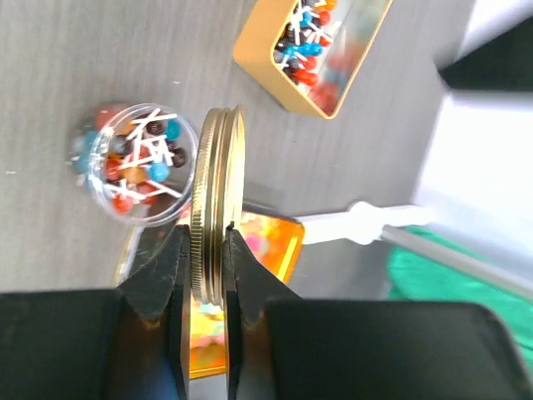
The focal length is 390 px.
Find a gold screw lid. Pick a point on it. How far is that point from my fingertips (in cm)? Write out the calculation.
Where the fingertips would meet: at (209, 237), depth: about 14.9 cm
Gold screw lid: at (218, 183), depth: about 13.1 cm
Ahead = object depth - fingertip depth = 13.1 - 14.9 = -1.8 cm
Right of the fingertips: about 0.3 cm
Down from the fingertips: about -2.0 cm
Total distance = sqrt(ahead^2 + right^2 + down^2) = sqrt((-1.8)^2 + 0.3^2 + (-2.0)^2) = 2.7 cm
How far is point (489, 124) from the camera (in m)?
0.597
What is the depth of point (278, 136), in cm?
41.6
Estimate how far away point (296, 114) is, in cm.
42.3
